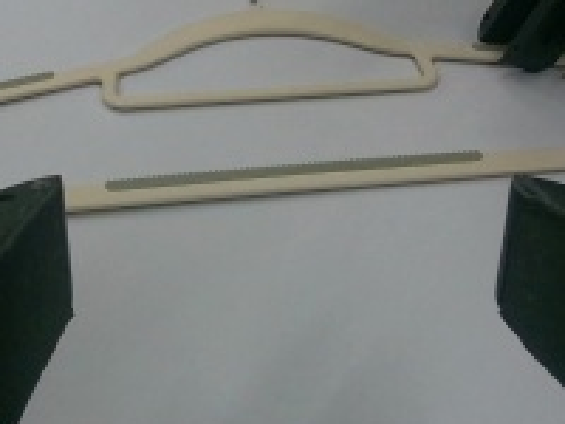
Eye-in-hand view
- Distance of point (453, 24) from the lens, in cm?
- 32.5 centimeters
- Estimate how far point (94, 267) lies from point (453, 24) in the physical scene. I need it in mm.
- 226 millimeters
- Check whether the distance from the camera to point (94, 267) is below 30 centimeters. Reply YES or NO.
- YES
